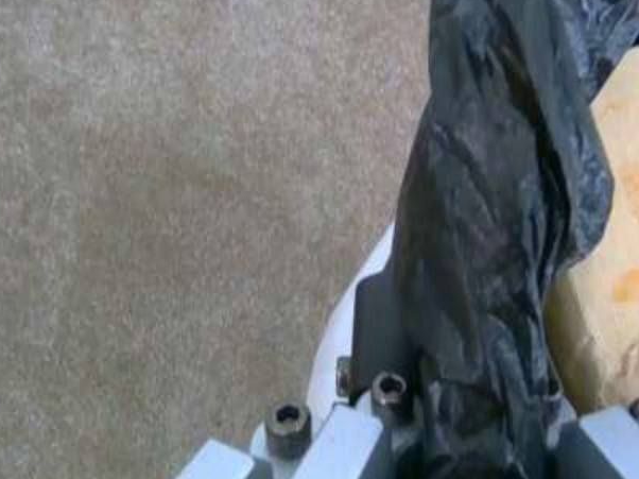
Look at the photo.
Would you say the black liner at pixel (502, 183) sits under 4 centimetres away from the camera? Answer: no
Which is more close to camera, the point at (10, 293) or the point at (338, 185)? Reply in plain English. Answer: The point at (10, 293), I think.
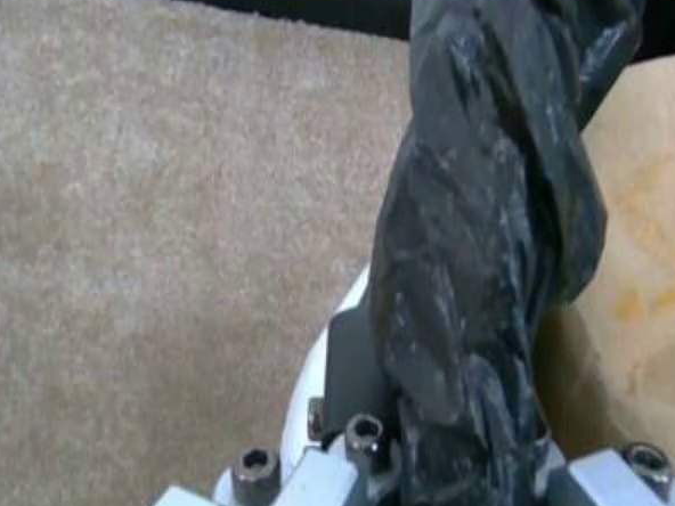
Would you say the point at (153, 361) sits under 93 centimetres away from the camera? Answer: yes
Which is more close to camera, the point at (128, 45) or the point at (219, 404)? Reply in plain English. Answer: The point at (219, 404), I think.
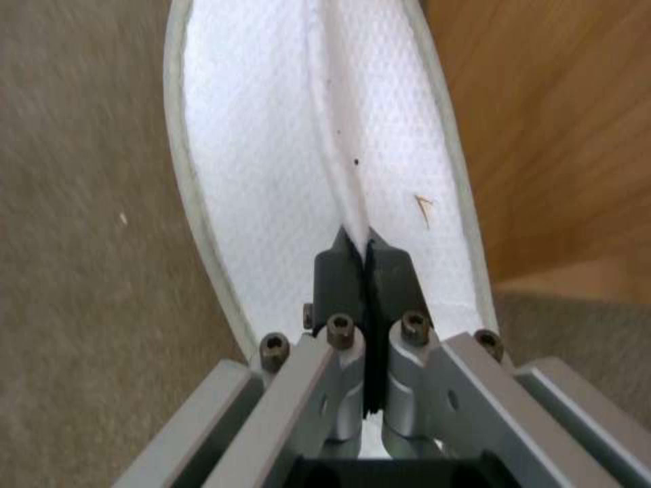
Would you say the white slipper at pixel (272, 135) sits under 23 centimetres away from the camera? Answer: yes
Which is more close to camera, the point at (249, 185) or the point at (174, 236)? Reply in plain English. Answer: The point at (249, 185), I think.
